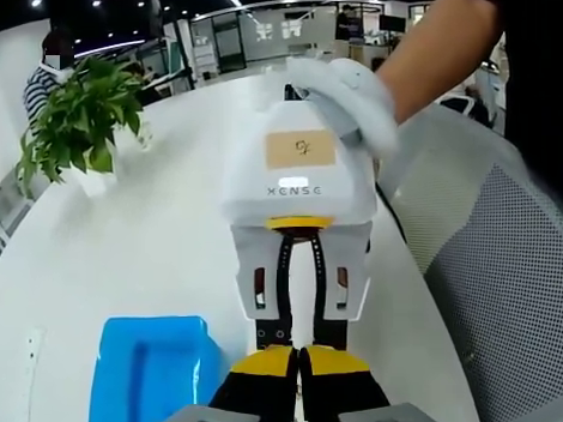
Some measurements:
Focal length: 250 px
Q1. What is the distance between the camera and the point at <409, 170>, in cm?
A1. 35.0 cm

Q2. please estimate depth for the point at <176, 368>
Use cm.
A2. 20.4 cm

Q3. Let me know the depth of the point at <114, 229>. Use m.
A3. 0.410 m

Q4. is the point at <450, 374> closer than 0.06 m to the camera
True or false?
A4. false

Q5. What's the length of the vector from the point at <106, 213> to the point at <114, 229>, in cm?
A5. 8.7 cm

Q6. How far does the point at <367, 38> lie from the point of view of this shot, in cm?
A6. 413.4 cm

